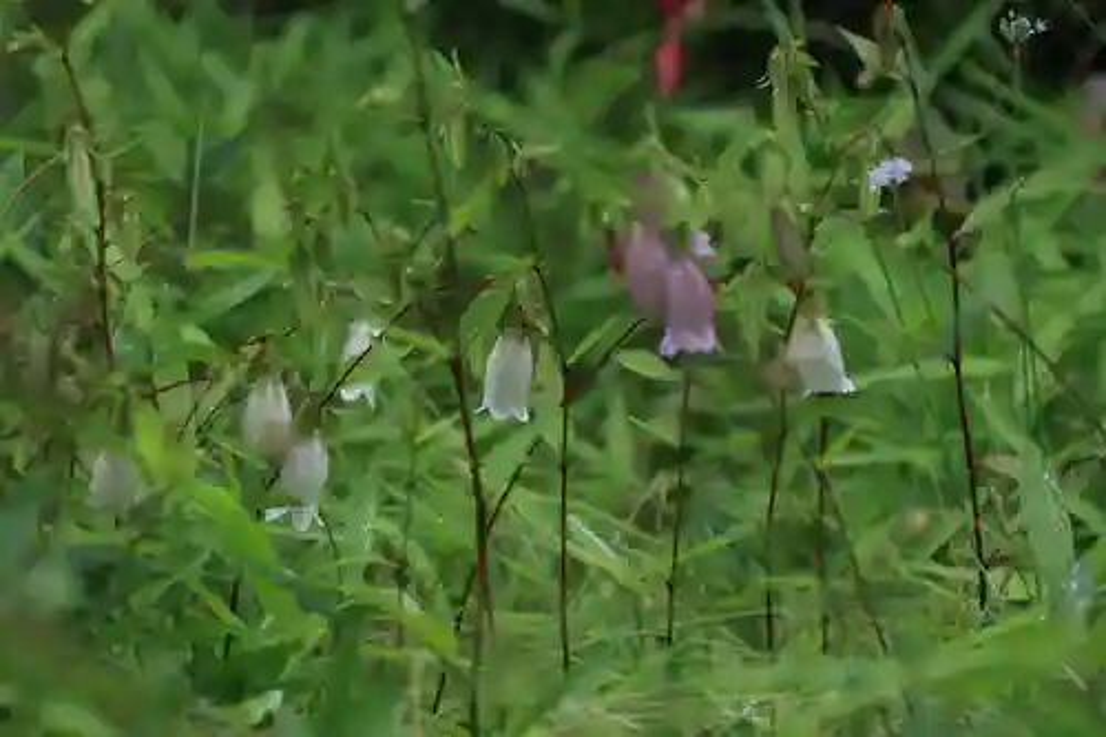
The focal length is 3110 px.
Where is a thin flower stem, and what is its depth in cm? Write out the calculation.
Location: (456, 386)
Edge pixels: (397, 1), (476, 731)
Apparent span = sqrt((476 - 397)**2 + (731 - 1)**2) = 734 px
True span ~ 36.1 cm
Depth = focal length * true span / apparent span = 3110 * 36.1 / 734 = 153.0 cm
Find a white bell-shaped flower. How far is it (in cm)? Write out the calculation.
Location: (509, 377)
Edge pixels: (505, 419), (514, 330)
Apparent span = sqrt((514 - 505)**2 + (419 - 330)**2) = 89 px
True span ~ 4.4 cm
Depth = focal length * true span / apparent span = 3110 * 4.4 / 89 = 153.8 cm
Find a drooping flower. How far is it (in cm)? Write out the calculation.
Location: (689, 310)
Edge pixels: (686, 260), (689, 353)
Apparent span = sqrt((689 - 686)**2 + (353 - 260)**2) = 93 px
True span ~ 4.8 cm
Depth = focal length * true span / apparent span = 3110 * 4.8 / 93 = 160.5 cm
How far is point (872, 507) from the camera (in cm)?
188.9
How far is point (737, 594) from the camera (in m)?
1.744
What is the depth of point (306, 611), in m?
1.529
